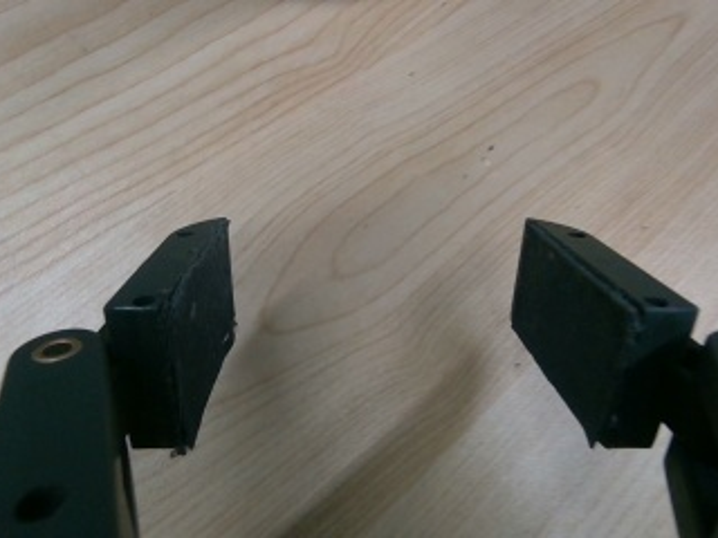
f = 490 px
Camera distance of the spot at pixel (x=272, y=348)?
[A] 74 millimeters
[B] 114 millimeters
B
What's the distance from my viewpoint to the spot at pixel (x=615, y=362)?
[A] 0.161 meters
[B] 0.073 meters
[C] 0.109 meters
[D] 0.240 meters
B
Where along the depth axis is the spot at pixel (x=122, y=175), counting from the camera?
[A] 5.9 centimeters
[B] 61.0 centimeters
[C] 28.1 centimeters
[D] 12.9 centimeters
D
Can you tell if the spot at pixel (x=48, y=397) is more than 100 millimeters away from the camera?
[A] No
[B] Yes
A
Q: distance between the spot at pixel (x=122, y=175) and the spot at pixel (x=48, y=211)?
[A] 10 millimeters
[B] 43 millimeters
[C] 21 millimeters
C
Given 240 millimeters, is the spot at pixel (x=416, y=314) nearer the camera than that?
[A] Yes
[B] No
A
